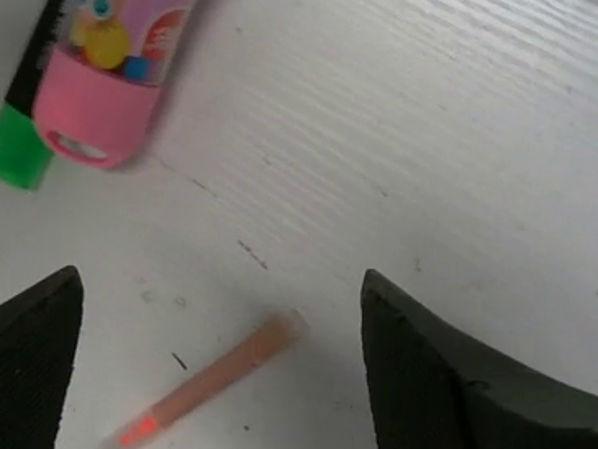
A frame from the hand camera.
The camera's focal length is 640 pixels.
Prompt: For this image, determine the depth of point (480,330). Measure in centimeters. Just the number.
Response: 24.7

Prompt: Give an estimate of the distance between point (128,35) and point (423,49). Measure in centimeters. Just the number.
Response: 10.5

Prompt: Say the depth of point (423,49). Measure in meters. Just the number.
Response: 0.233

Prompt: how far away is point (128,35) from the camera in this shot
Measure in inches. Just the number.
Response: 8.6

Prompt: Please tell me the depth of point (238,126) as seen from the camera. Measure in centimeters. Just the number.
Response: 25.4

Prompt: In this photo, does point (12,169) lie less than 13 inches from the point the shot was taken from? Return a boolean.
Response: true

